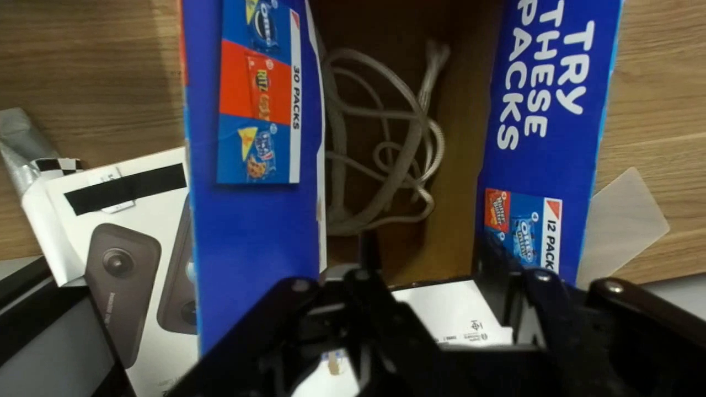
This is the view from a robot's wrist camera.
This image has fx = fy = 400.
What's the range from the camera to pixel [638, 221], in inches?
Roughly 17.1 in.
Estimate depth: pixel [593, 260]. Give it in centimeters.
Roughly 44.2 cm.
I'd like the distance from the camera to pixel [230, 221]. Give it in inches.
Roughly 6.4 in.
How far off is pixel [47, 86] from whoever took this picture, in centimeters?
Roughly 34.4 cm.
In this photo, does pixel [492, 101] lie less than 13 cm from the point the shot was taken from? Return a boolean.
False
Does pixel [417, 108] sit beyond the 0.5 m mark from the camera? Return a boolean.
False
